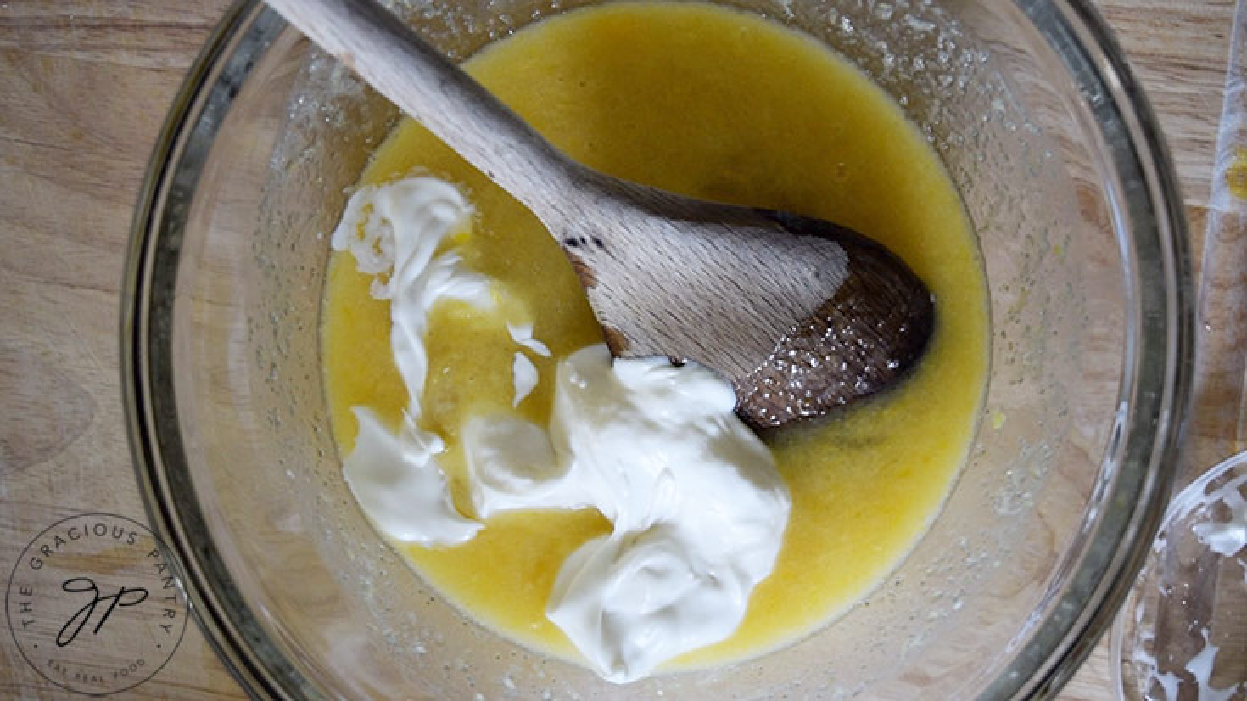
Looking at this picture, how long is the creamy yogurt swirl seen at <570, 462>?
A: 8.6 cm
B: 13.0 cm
B
